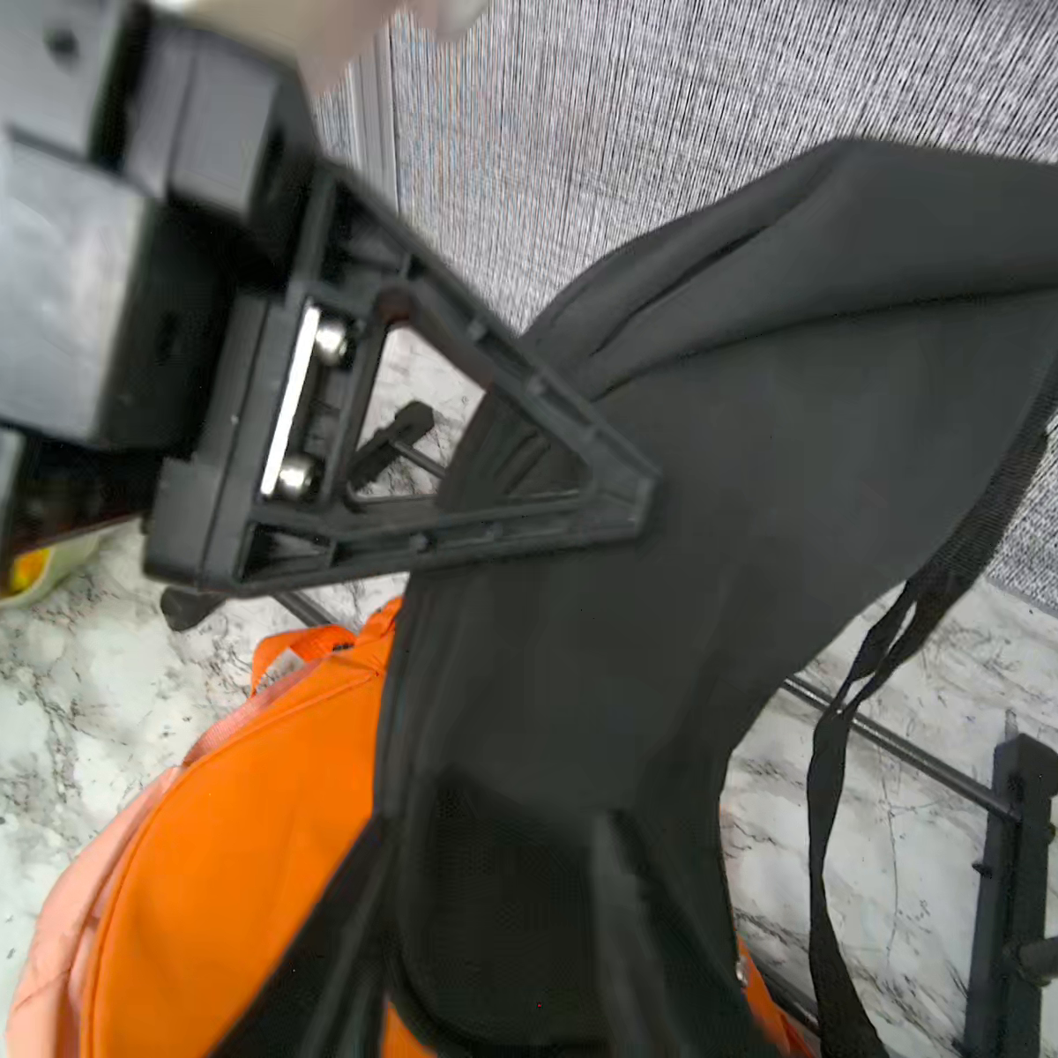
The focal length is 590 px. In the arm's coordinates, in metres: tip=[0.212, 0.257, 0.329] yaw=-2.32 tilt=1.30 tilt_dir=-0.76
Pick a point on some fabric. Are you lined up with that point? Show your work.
Fabric: at (821, 440)
Spot straight below the gripper: below the picture
Offset right in the picture: about 0.061 m
Offset up in the picture: about 0.061 m
Picture right, in the arm's axes = (cos(yaw), sin(yaw)) = (cos(-2.32), sin(-2.32)) = (-0.681, -0.732)
Picture up, in the arm's axes = (-sin(yaw), cos(yaw)) = (0.732, -0.681)
Move = offset right * picture right + offset up * picture up = 0.061 * (-0.681, -0.732) + 0.061 * (0.732, -0.681) = (0.003, -0.086) m
Goal = tip + move = (0.212, 0.257) + (0.003, -0.086) = (0.215, 0.171) m
Length of the move = sqrt(0.003^2 + (-0.086)^2) = 0.086 m
Lined up (within 0.02 m)? 0.086 >= 0.02, so no
